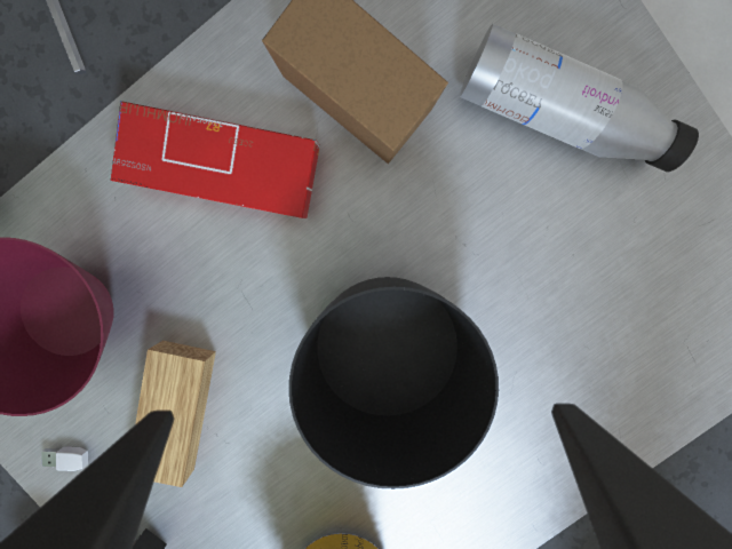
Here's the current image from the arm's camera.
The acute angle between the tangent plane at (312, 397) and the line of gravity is 4°.
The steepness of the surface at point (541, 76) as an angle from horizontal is 3°.
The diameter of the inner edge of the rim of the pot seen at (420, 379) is 11.2 centimeters.
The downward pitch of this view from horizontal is 83°.
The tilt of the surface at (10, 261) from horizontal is 67°.
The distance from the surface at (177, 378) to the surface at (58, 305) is 10.2 centimeters.
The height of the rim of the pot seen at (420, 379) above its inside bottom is 8.3 centimeters.
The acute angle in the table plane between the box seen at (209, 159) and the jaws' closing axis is 12°.
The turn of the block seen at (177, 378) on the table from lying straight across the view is 78°.
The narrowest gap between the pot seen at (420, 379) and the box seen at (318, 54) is 7.4 centimeters.
